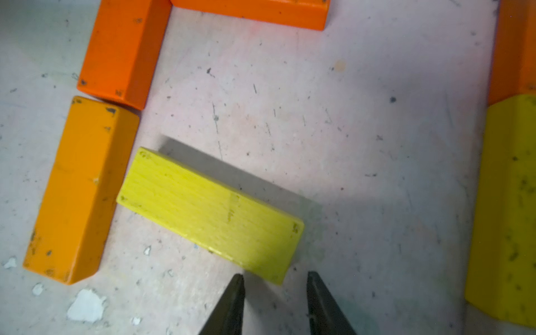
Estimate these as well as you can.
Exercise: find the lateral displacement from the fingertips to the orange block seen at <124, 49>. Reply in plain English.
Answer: To be in line with the orange block seen at <124, 49>, the fingertips should slide 77 millimetres left.
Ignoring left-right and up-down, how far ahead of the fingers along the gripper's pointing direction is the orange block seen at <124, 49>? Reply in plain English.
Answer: Projected onto the approach axis, the distance from the fingertips to the orange block seen at <124, 49> comes to 51 millimetres.
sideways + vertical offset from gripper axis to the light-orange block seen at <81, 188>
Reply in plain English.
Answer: The in-plane displacement from the gripper axis to the light-orange block seen at <81, 188> amounts to 98 millimetres left and 38 millimetres up.
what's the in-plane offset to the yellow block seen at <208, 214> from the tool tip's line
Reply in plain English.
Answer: You point straight at the yellow block seen at <208, 214> after moving 30 millimetres left and 32 millimetres up.
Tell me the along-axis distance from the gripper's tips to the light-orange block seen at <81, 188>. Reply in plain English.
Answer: Only counting the approach direction, the light-orange block seen at <81, 188> is forward of the fingertip plane by 20 millimetres.
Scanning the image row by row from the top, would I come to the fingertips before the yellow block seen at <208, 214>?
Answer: No.
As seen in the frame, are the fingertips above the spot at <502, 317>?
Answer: Yes.
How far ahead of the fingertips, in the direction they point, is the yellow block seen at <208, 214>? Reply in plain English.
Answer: Along where the gripper points, the separation between its tips and the yellow block seen at <208, 214> is 8 millimetres.
